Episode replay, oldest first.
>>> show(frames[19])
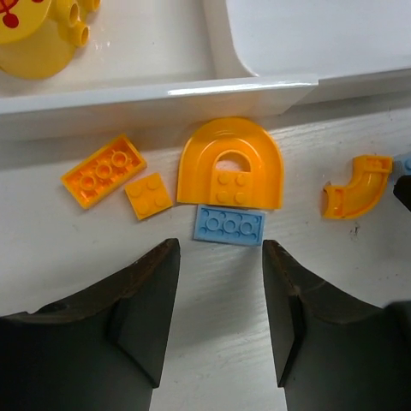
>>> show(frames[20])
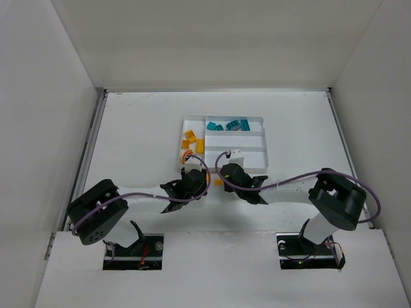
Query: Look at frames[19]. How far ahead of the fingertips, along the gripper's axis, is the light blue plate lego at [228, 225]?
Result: roughly 1.2 cm
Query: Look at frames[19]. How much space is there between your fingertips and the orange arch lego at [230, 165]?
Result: roughly 3.8 cm
